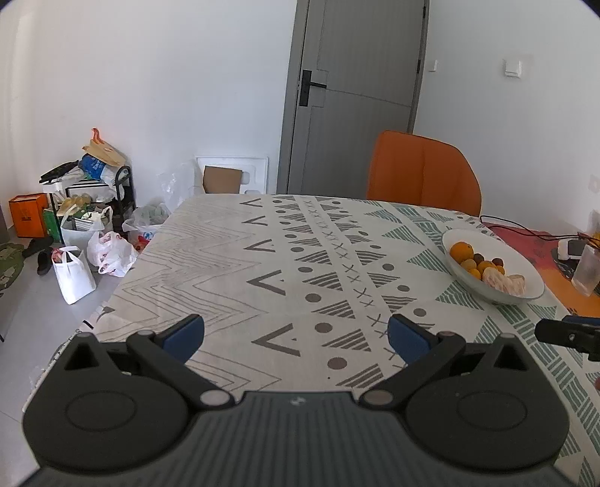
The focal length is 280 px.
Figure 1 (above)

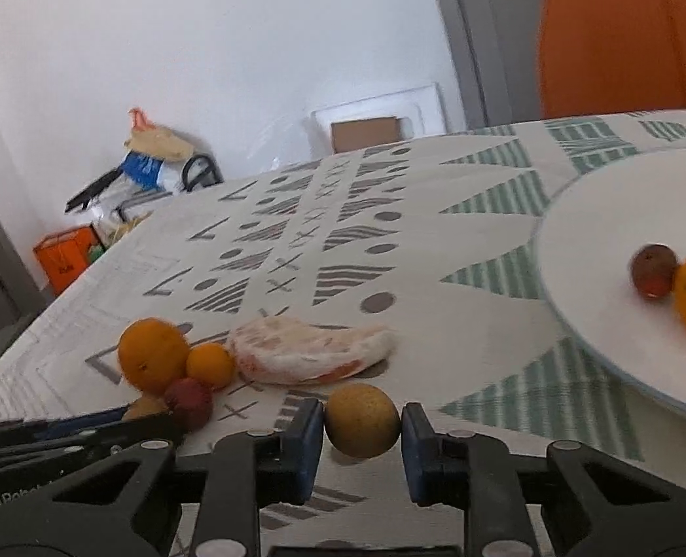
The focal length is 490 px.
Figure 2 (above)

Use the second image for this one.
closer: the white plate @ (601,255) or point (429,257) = white plate @ (601,255)
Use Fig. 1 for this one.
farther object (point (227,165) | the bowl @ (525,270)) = point (227,165)
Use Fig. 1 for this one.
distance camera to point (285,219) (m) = 0.49
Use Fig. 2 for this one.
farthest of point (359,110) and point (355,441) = point (359,110)
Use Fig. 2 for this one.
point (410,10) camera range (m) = 1.42
